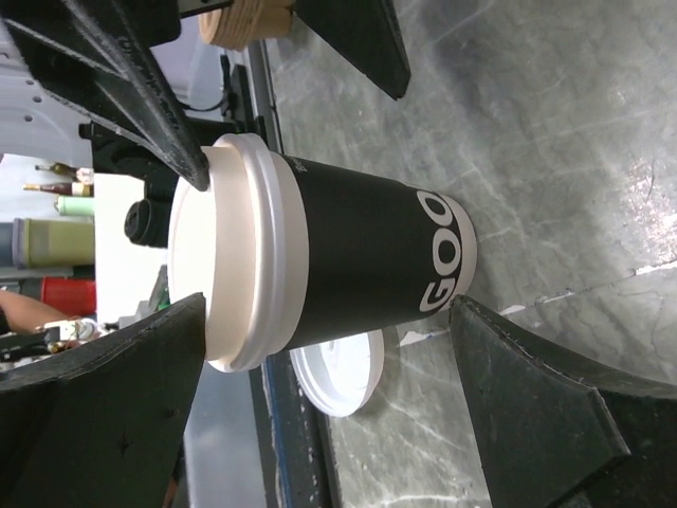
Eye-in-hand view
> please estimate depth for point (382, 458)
25.5 centimetres.
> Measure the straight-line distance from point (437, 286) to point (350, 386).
12.8 centimetres.
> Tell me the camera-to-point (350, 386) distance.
27.3 centimetres.
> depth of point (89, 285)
222.9 centimetres.
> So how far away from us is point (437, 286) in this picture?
17.4 centimetres.
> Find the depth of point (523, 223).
17.2 centimetres.
